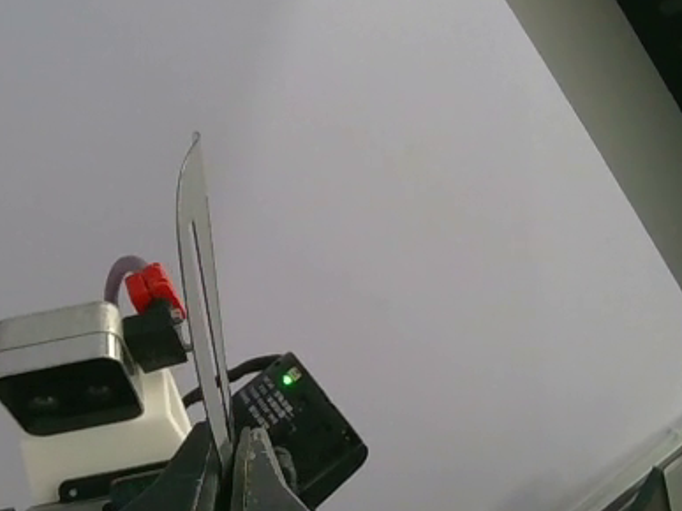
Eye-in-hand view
<question>Which is farther from the spot the photo was taken from, the point at 339,418 or the point at 122,113?</question>
<answer>point at 122,113</answer>
<question>In this picture, how far from the camera is the point at 53,133? In m, please.</question>
<answer>0.72</answer>
<question>Which one is closer up, the point at 367,108 or the point at 104,374?</question>
<answer>point at 104,374</answer>
<question>which one closer to camera, the point at 510,404 or the point at 628,25?</question>
<answer>point at 510,404</answer>
<question>Measure how far the point at 628,25 and the point at 122,113 are from each other. In m, please.</question>
<answer>2.26</answer>
<question>Distance between the point at 339,418 and the point at 53,133 please
In m, please.</question>
<answer>0.55</answer>
